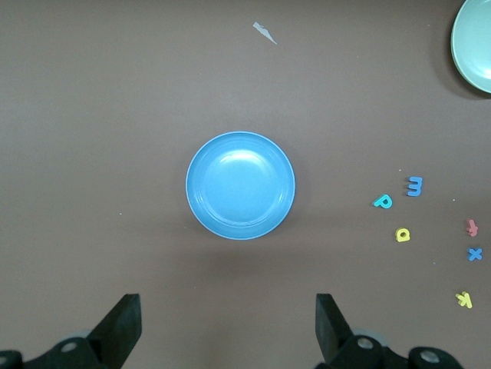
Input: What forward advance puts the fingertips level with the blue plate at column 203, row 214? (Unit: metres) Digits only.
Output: 0.387
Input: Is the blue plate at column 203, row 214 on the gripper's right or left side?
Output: left
